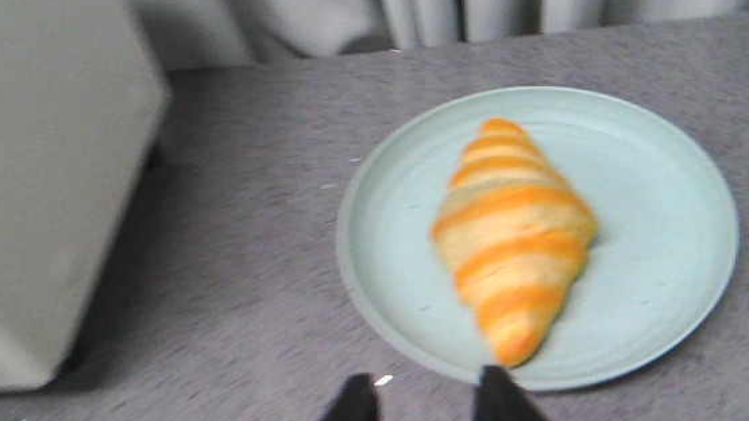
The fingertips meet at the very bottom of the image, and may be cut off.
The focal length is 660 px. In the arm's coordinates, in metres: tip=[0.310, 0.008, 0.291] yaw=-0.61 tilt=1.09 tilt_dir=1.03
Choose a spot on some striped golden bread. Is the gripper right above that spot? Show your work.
Striped golden bread: pixel (513, 230)
Going straight down, the gripper lands: below the image
Gap right in the image ~ 0.026 m
Gap up in the image ~ 0.157 m
Image right, in the arm's axes = (cos(yaw), sin(yaw)) = (cos(-0.61), sin(-0.61)) = (0.820, -0.573)
Image up, in the arm's axes = (-sin(yaw), cos(yaw)) = (0.573, 0.820)
Move = gap right * image right + gap up * image up = 0.026 * (0.820, -0.573) + 0.157 * (0.573, 0.820) = (0.111, 0.114) m
Goal = tip + move = (0.310, 0.008) + (0.111, 0.114) = (0.421, 0.122) m
Distance to move = sqrt(0.111**2 + 0.114**2) = 0.159 m
Lined up (within 0.02 m)? 0.159 >= 0.02, so no
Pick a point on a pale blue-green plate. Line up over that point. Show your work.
Pale blue-green plate: pixel (663, 254)
Going straight down, the gripper lands: below the image
Gap right in the image ~ 0.102 m
Gap up in the image ~ 0.166 m
Image right, in the arm's axes = (cos(yaw), sin(yaw)) = (cos(-0.61), sin(-0.61)) = (0.820, -0.573)
Image up, in the arm's axes = (-sin(yaw), cos(yaw)) = (0.573, 0.820)
Move = gap right * image right + gap up * image up = 0.102 * (0.820, -0.573) + 0.166 * (0.573, 0.820) = (0.179, 0.078) m
Goal = tip + move = (0.310, 0.008) + (0.179, 0.078) = (0.489, 0.086) m
Distance to move = sqrt(0.179**2 + 0.078**2) = 0.195 m
Already lined up (within 0.02 m)? 0.195 >= 0.02, so no
